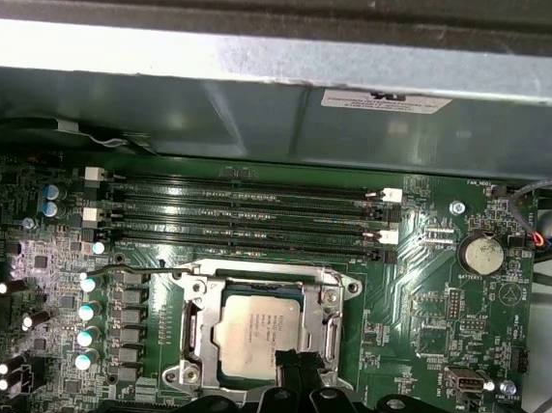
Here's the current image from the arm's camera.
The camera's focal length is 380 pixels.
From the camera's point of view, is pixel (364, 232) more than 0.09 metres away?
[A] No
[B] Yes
[B] Yes
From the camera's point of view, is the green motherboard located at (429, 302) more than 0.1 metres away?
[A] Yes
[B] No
[A] Yes
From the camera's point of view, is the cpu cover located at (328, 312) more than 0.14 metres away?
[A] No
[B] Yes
[B] Yes
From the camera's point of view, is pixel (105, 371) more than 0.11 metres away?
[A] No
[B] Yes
[B] Yes
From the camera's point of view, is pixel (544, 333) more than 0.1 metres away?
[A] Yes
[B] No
[A] Yes
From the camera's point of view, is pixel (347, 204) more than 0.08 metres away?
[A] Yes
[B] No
[A] Yes
